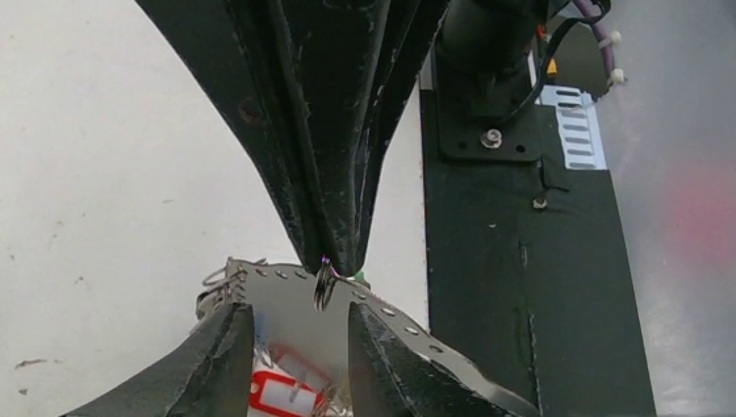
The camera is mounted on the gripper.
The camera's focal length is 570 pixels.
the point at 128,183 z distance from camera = 14.4in
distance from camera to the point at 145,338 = 12.7in
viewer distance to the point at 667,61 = 18.3in
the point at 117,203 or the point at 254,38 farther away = the point at 117,203
